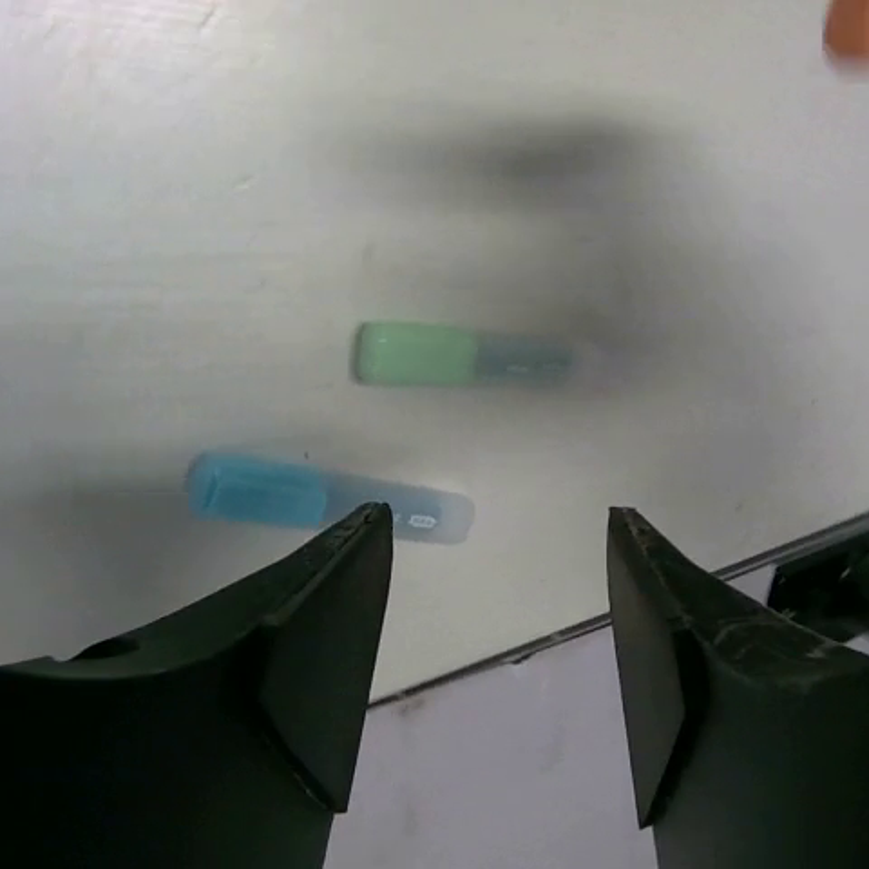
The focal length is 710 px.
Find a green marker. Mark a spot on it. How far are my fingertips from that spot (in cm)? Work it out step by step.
Where the fingertips would meet: at (496, 521), depth ≈ 14.9 cm
Green marker: at (397, 353), depth ≈ 26.1 cm
Ahead = object depth - fingertip depth = 26.1 - 14.9 = 11.2 cm
Right of the fingertips ≈ -4.0 cm
Down from the fingertips ≈ -4.9 cm
Straight-line distance = √(ahead² + right² + down²) = √(11.2² + (-4.0)² + (-4.9)²) = 12.9 cm
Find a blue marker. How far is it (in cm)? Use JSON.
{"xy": [236, 487], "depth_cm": 24.3}
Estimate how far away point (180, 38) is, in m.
0.205
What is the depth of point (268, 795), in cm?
8.0
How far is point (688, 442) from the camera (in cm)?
40.6
